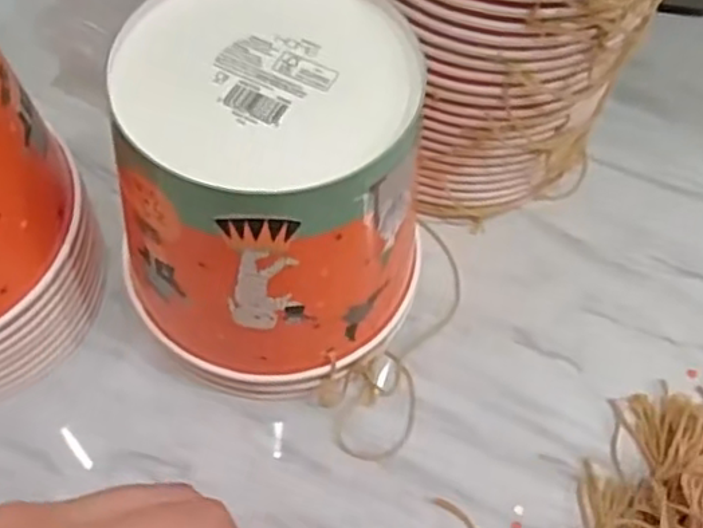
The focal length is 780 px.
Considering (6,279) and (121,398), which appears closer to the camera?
(6,279)

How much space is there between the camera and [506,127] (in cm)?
41.2

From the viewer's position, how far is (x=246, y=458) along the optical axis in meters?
0.40

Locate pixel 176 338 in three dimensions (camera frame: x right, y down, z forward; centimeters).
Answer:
(-9.0, 3.8, 39.0)

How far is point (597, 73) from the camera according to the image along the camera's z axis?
40.5 cm

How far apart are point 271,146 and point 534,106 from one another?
16.2 centimetres

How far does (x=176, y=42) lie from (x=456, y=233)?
0.703 ft

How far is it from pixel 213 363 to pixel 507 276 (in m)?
0.18

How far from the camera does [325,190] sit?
300 millimetres

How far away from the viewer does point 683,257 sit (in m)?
0.49

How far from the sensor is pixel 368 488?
0.40 meters

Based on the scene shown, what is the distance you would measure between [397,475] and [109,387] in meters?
0.16

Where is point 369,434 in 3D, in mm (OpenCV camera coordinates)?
(8, 90, 409)

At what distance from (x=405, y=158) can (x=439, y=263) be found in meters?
0.15

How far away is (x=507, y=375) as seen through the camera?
1.433 ft

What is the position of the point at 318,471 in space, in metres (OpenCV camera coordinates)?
(-0.018, 0.106, 0.398)

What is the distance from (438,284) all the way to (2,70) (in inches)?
10.20

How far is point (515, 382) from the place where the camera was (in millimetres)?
435

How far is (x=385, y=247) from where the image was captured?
354 millimetres
